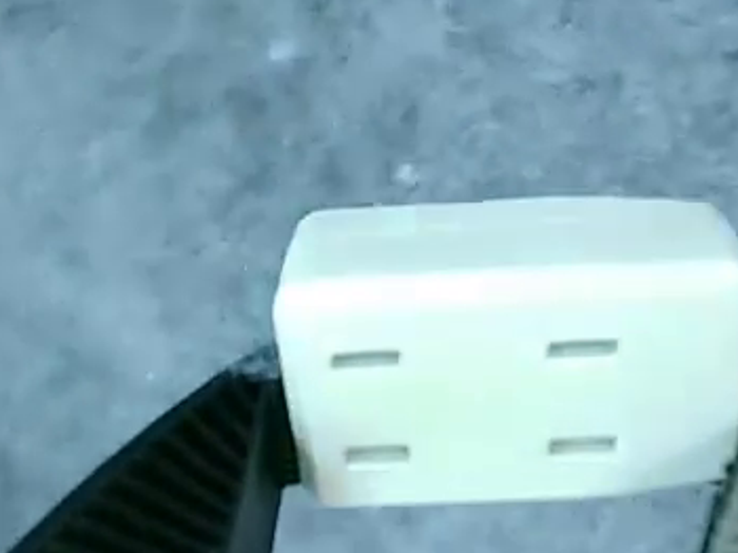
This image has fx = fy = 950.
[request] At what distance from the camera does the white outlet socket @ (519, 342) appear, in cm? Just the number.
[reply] 10
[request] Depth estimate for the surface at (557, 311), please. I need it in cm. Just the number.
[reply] 10
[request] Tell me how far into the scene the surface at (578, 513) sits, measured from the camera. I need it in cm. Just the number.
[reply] 21
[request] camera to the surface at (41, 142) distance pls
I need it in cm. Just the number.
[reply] 16
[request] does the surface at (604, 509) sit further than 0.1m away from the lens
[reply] yes
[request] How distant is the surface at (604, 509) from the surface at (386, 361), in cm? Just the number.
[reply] 12
